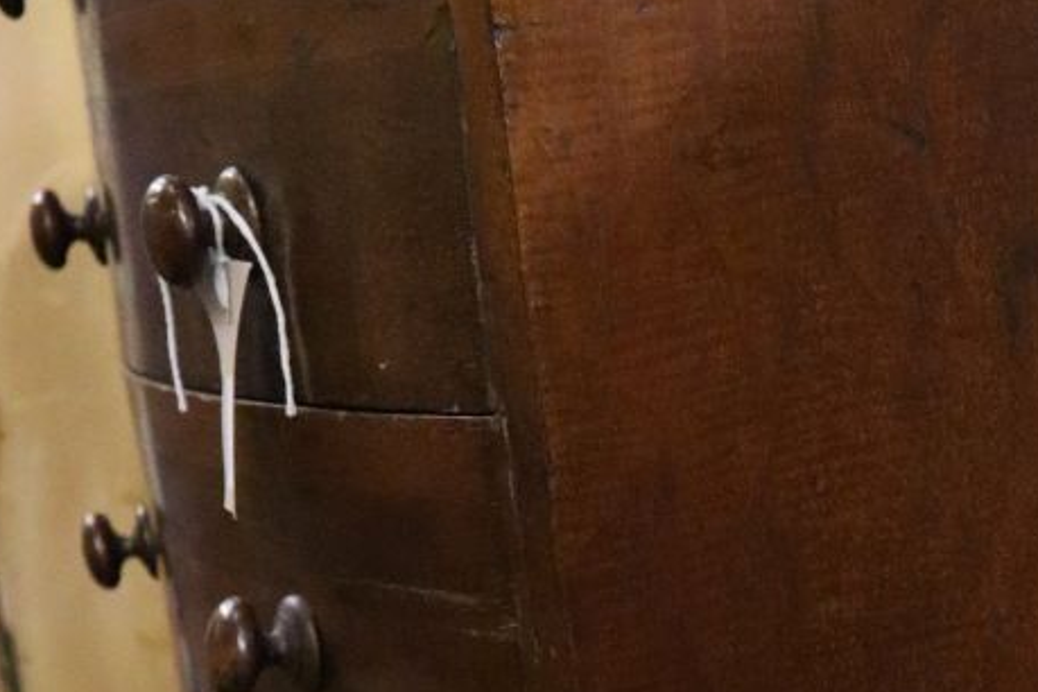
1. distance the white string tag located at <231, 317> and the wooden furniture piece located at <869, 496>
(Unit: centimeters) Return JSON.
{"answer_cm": 20.2}
